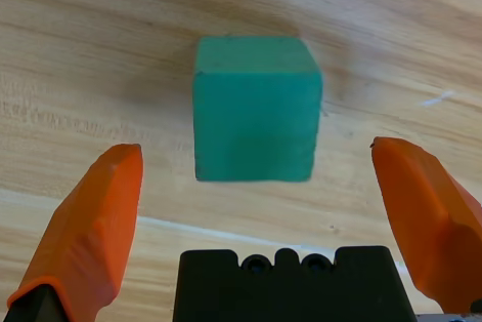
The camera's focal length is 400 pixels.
- What's the 3D distance the wooden table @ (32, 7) to the green cube @ (256, 123) (inches)? Round it.
- ~4 inches
- Please report the distance between the lens and the wooden table. Report lengths in inches. Round it.
- ~6 inches
- Depth of the green cube from the viewer (inches)? Round it.
- ~5 inches
